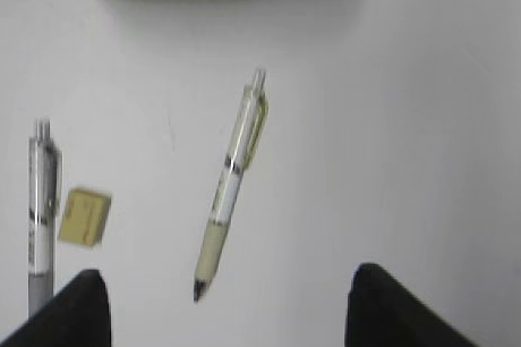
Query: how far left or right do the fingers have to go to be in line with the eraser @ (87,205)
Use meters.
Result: 0.080 left
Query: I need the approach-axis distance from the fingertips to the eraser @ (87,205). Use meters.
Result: 0.193
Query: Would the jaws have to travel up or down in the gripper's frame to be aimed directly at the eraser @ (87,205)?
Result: down
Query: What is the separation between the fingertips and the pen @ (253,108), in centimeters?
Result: 20.5
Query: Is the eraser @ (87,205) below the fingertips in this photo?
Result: no
